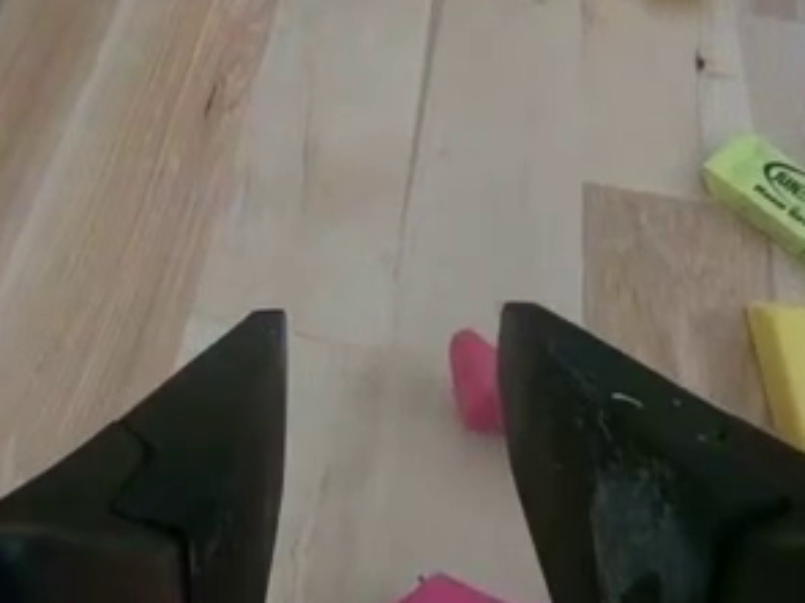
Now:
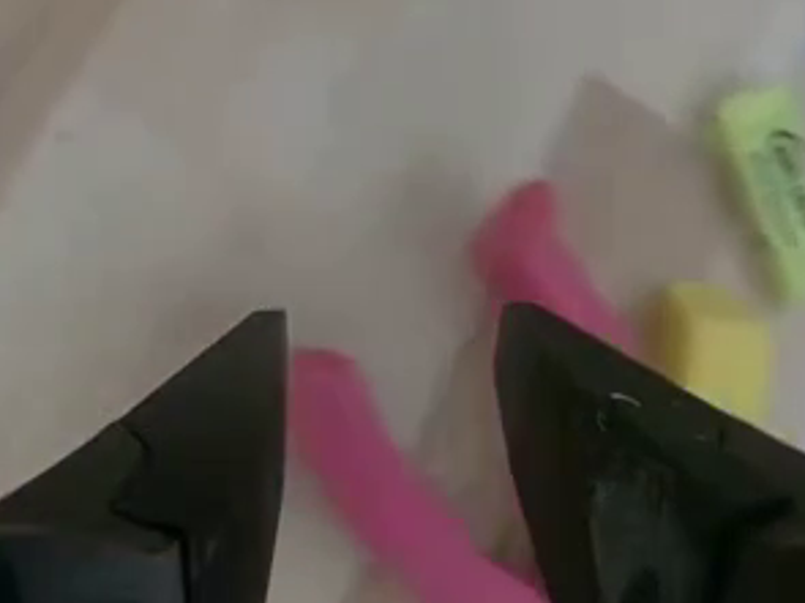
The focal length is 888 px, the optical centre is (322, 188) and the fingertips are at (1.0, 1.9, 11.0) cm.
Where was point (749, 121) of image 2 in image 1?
[736, 165]
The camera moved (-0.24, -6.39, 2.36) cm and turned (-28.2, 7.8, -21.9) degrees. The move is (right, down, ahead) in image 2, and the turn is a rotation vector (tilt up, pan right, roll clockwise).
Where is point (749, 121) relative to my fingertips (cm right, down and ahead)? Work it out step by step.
In image 1: (736, 165)
Lens distortion: small
With the camera's turn undone = (736, 165) rotated by (28.2, -7.8, 21.9) degrees = (693, -138)
Shift in y = -138 - 121 = -259 px
Pixels from centre = -138 - 188 = -326 px
Depth = (focal length × move down - pixels from centre × move ahead) / shift = (888 × (-6.39) - (-326) × 2.36) / (-259) = (-5674.32 - (-769.36)) / (-259) = -4904.96 / (-259) = 18.9 cm
Right of the camera = (x - centre x) × depth / focal length = (749 - 322) × 18.9 / 888 = 9.1 cm
Down from the camera = (y - centre y) × depth / focal length = (121 - 188) × 18.9 / 888 = -1.4 cm
Offset = (right, down, depth) - fingertips = (9.1, -1.4, 18.9) - (1.0, 1.9, 11.0) = (8.1, -3.3, 7.9) cm
Would closing now pinch that exact spot? no
